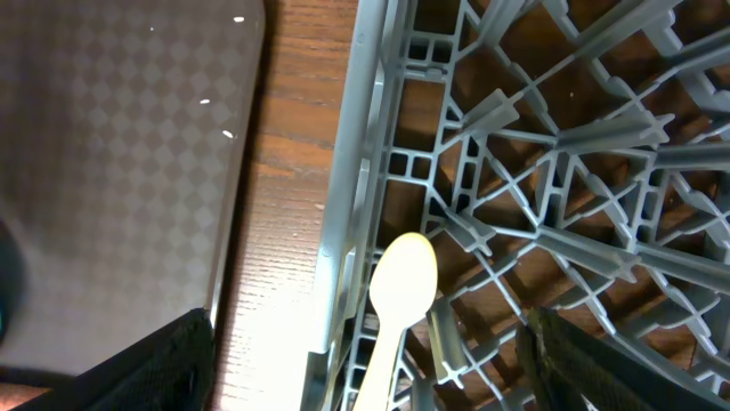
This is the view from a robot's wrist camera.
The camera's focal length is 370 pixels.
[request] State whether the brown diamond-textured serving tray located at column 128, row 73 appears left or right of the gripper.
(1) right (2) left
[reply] 2
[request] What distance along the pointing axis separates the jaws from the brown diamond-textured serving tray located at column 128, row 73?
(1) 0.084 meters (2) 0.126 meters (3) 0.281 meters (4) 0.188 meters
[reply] 4
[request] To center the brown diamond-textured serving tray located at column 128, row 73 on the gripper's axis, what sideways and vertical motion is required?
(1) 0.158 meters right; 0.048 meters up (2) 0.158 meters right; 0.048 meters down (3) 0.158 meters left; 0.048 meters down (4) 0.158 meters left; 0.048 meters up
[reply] 4
